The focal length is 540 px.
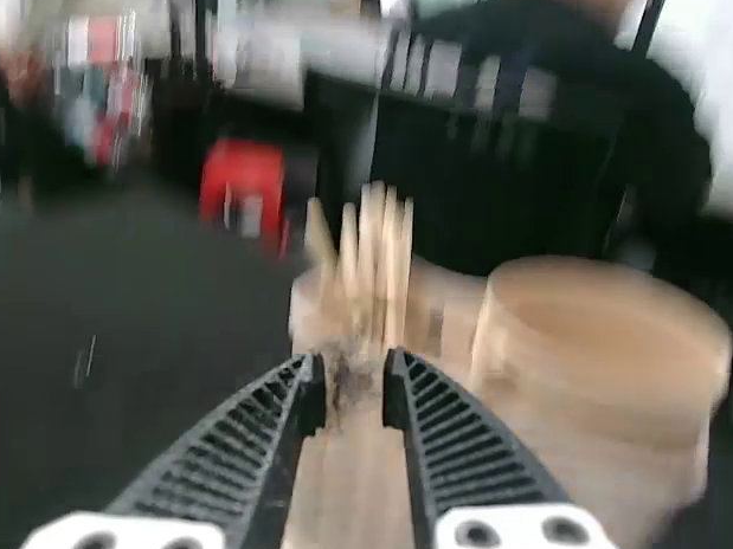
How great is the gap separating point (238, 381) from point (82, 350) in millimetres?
112

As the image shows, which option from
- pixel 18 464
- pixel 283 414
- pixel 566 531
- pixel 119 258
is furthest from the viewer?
pixel 119 258

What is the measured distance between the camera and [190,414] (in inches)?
13.58

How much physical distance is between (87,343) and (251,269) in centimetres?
15.5

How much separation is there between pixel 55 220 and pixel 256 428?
0.518 meters

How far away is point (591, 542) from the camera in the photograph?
0.240 feet

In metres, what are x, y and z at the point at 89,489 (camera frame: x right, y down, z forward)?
(-0.150, 0.117, 0.293)

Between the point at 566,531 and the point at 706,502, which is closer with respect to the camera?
the point at 566,531

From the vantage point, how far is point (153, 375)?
0.367 metres

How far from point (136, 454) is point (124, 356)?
0.286ft

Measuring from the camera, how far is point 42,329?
391mm

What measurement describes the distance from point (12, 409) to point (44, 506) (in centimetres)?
8.0

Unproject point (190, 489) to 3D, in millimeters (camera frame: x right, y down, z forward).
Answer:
(-28, 34, 85)

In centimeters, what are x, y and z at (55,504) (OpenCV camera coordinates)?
(-16.3, 12.1, 28.1)

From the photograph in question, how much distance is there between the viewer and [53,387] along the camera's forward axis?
34.7cm

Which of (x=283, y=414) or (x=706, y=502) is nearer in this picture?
(x=283, y=414)

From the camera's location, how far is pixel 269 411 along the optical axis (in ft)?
0.342

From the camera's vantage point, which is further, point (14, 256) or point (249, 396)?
point (14, 256)

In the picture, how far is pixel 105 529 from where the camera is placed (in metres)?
0.072

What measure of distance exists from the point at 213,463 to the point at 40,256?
462 mm

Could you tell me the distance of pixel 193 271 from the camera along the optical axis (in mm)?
481

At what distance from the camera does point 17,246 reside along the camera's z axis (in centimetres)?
47.9

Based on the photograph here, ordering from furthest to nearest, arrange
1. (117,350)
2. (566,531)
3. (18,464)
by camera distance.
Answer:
(117,350), (18,464), (566,531)
